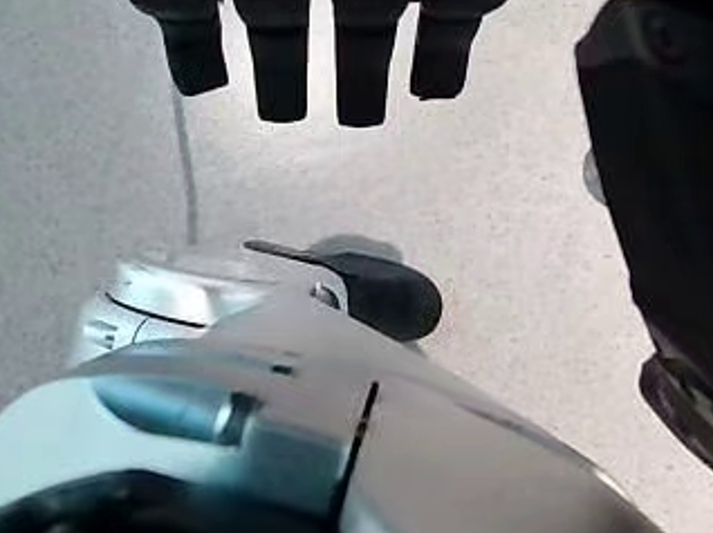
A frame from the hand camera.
Query: please estimate depth for the surface at (19, 95)
(Unit: cm) Leave out the unit.
Result: 57.4
Query: How far apart, point to point, are the surface at (429, 124) and the surface at (693, 81)? (Unit: cm) Leave out the unit.
Result: 51.9
Query: Along the viewing direction, how far away is the surface at (429, 124)? (Unit: cm) Leave out the unit.
Result: 57.9
Query: What is the Euclidean distance between the surface at (43, 410) and the surface at (566, 240)? (Unit: cm) Leave out the unit.
Result: 52.6
